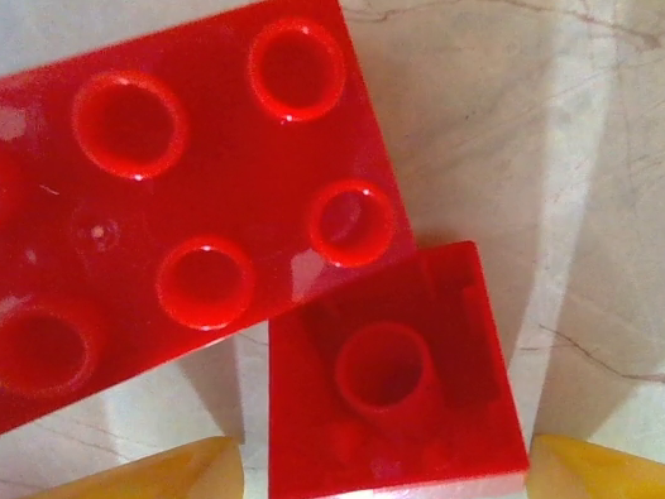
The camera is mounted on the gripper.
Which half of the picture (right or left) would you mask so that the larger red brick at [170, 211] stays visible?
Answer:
right
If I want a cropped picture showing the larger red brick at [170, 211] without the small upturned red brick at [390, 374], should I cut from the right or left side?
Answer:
right
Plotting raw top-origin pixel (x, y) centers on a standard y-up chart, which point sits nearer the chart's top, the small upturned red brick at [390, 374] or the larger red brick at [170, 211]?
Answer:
the small upturned red brick
